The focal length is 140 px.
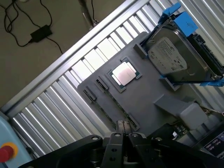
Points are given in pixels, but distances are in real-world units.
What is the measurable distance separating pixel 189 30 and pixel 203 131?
0.276 metres

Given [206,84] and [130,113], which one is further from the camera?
[130,113]

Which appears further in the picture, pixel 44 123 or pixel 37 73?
pixel 37 73

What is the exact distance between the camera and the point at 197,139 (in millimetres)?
329

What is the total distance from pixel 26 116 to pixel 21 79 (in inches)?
41.06

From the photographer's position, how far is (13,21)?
1.183 meters

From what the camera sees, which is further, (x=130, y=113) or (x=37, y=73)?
(x=37, y=73)

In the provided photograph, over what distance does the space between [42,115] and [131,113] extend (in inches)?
8.52

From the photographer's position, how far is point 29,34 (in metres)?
1.178

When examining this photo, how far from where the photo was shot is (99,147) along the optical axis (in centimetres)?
10.0

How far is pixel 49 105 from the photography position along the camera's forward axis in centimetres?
33.3

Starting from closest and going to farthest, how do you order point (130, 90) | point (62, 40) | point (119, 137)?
point (119, 137) → point (130, 90) → point (62, 40)

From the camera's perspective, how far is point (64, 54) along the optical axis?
12.83 inches

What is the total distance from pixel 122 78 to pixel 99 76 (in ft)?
0.176

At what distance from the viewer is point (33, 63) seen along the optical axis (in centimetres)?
118.3

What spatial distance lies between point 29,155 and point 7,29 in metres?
1.308

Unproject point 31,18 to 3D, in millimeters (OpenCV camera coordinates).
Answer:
(-690, -577, 1174)

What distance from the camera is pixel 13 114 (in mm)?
335

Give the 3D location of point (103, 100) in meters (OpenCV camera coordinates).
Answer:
(-0.018, 0.034, 0.320)

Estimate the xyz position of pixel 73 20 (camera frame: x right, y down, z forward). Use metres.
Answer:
(-0.326, -0.553, 1.161)

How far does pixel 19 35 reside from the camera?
1.182 m

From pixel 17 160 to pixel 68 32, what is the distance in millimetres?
1075

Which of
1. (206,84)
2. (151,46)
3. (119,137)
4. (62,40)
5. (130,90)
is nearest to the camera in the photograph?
(119,137)
